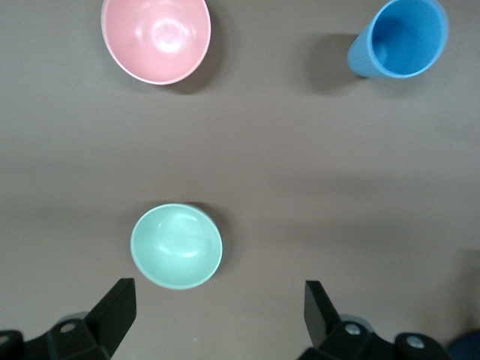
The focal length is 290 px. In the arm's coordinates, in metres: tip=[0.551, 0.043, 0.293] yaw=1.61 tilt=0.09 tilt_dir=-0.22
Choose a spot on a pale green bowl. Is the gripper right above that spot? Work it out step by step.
Pale green bowl: at (175, 244)
Where the gripper would land: (237, 181)
Offset right in the image ~ -0.102 m
Offset up in the image ~ -0.104 m
Image right, in the arm's axes = (cos(yaw), sin(yaw)) = (cos(1.61), sin(1.61)) = (-0.039, 0.999)
Image up, in the arm's axes = (-sin(yaw), cos(yaw)) = (-0.999, -0.039)
Move = offset right * image right + offset up * image up = -0.102 * (-0.039, 0.999) + (-0.104) * (-0.999, -0.039) = (0.108, -0.098) m
Target = tip + move = (0.551, 0.043) + (0.108, -0.098) = (0.659, -0.055) m
Distance to move = sqrt(0.108**2 + (-0.098)**2) = 0.146 m
Lined up (within 0.02 m)? 0.146 >= 0.02, so no
